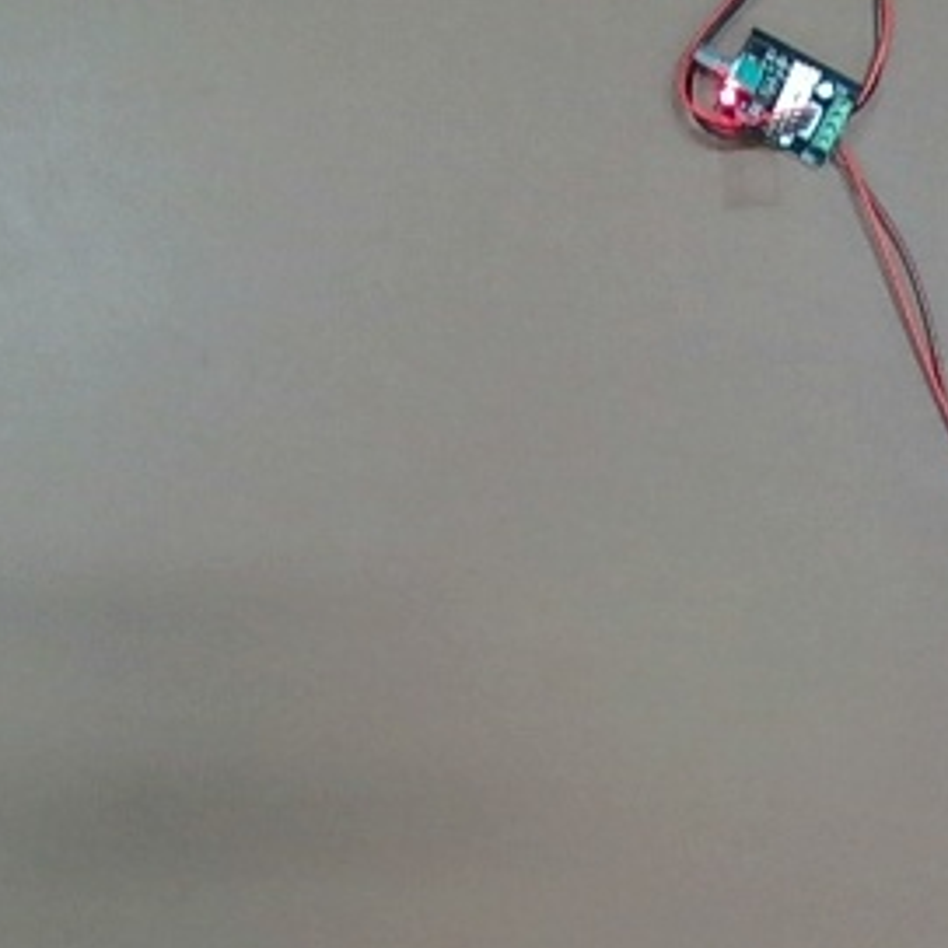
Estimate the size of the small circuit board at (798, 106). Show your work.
Physical size: about 4.9 cm
Opposite edges: (730, 70), (841, 130)
Size in pixels = sqrt((841 - 730)^2 + (130 - 70)^2) = 126 px
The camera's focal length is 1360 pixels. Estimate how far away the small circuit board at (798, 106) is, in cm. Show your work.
Distance from the camera = focal length * physical size / size in pixels = 1360 * 4.9 / 126 = 52.9 cm
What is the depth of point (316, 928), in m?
0.602
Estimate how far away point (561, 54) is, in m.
0.535
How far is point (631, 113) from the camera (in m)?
0.539
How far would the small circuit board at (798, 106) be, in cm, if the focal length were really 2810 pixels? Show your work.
Distance from the camera = focal length * physical size / size in pixels = 2810 * 4.9 / 126 = 109.3 cm
